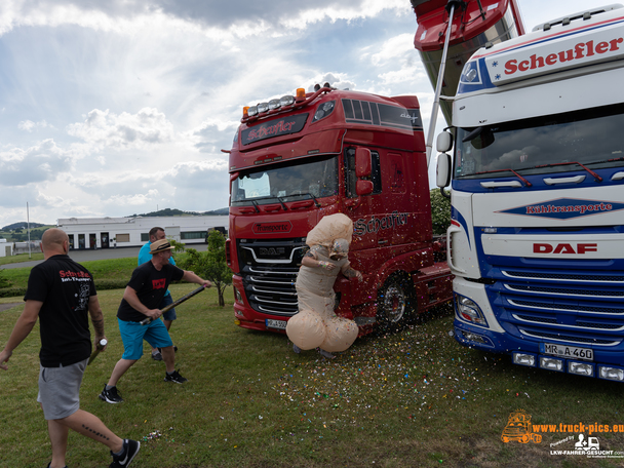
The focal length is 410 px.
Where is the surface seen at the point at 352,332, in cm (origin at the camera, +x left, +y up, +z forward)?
(-54, -130, 543)

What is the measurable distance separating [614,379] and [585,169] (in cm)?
203

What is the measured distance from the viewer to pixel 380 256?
6.18m

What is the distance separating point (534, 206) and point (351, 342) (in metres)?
2.74

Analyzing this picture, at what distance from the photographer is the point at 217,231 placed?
11.0 meters

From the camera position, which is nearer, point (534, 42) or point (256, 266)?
point (534, 42)

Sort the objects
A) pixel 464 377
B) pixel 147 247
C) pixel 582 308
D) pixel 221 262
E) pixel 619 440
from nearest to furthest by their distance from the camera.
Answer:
1. pixel 619 440
2. pixel 582 308
3. pixel 464 377
4. pixel 147 247
5. pixel 221 262

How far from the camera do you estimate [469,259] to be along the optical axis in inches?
189

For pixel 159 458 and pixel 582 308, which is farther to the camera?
pixel 582 308

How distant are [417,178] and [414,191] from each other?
0.85 ft

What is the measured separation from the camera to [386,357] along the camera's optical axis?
5590 millimetres

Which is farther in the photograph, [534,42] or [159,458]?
[534,42]

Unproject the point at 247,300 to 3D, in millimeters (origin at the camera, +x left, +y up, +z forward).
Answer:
(1060, -1094, 6777)

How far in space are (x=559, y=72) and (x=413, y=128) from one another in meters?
2.87

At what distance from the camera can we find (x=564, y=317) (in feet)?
13.8

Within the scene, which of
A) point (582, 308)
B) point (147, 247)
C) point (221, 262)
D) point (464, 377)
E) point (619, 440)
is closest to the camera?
point (619, 440)

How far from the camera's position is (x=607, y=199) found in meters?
3.93

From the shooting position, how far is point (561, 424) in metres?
3.80

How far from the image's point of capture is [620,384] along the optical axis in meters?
4.55

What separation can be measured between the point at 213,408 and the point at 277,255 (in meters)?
2.42

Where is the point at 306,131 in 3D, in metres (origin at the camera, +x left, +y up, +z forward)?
(0.08, 1.52, 6.09)

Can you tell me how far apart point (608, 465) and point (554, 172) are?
2669 mm

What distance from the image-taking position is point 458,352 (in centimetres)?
569
